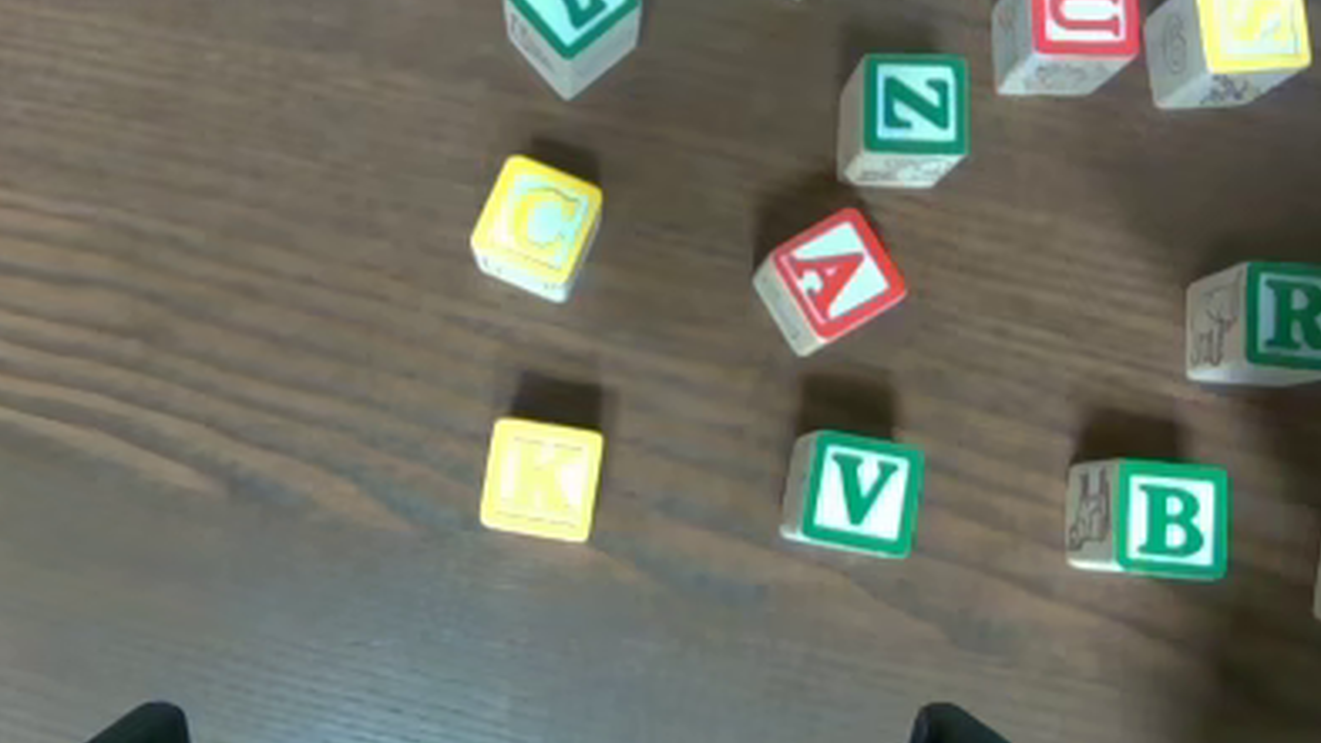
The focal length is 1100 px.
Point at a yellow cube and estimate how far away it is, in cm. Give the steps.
Location: (539, 479)
Edge pixels: (490, 471), (596, 489)
Size in pixels = √((596 − 490)² + (489 − 471)²) = 108 px
Real size ≈ 2.9 cm
Depth = focal length × real size ÷ size in pixels = 1100 × 2.9 ÷ 108 = 29.5 cm
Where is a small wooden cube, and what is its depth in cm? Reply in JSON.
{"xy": [1225, 31], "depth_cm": 30.9}
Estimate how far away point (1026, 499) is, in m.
0.324
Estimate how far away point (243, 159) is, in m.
0.345
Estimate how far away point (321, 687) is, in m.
0.324
